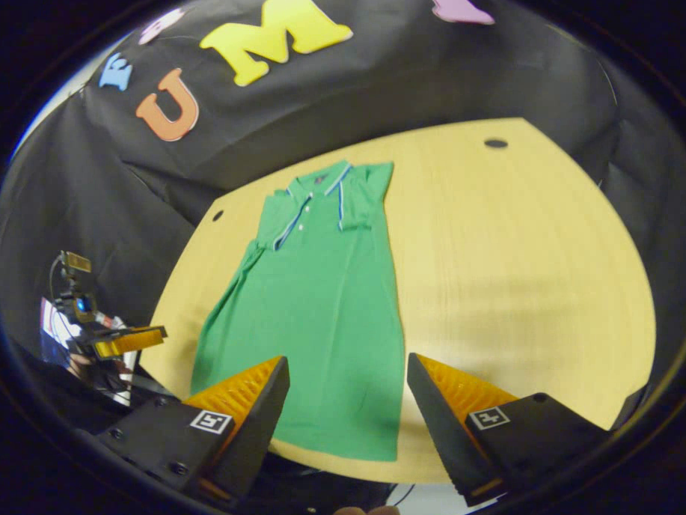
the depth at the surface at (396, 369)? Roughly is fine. Approximately 233mm.
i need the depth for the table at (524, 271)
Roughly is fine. I'd estimate 230mm.
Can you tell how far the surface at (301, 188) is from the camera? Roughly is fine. Around 560mm.
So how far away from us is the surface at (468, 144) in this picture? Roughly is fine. Roughly 423mm from the viewpoint.
